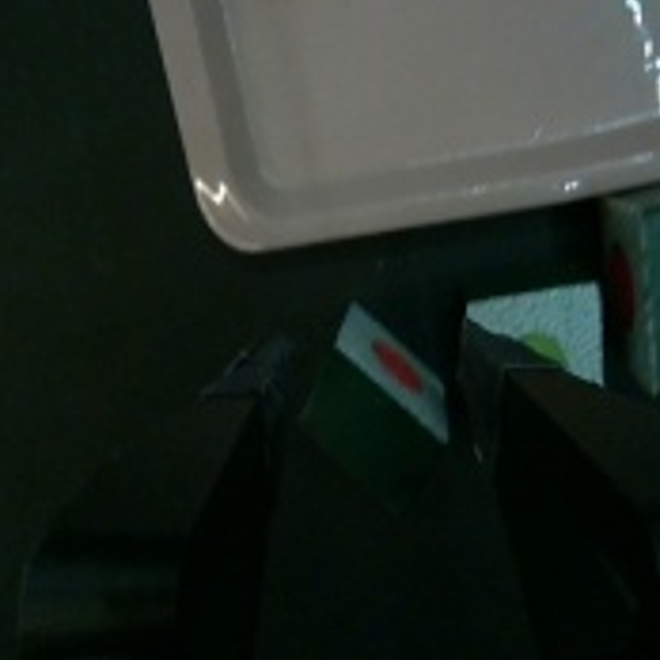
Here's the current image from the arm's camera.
1. Verify: point 199,369 has smaller depth from the camera than point 187,479.
[A] No
[B] Yes
[A] No
2. Tell me the distance from the viewpoint to the black table at pixel 13,263.
[A] 0.214 m
[B] 0.442 m
[A] 0.214 m
3. Is the camera more than 0.3 m away from point 388,290?
[A] Yes
[B] No
[B] No
4. Camera-to-point 392,567 range?
[A] 0.212 m
[B] 0.144 m
[C] 0.097 m
[D] 0.314 m
[A] 0.212 m
5. Estimate the real-world distance between point 400,92 and the black table at pixel 13,263.
[A] 0.143 m
[B] 0.243 m
[A] 0.143 m
6. I need to know: is point 225,316 over 0.4 m from the camera?
[A] No
[B] Yes
[A] No
7. Distance of point 388,290 relative to point 187,479?
[A] 0.216 m
[B] 0.120 m
[B] 0.120 m
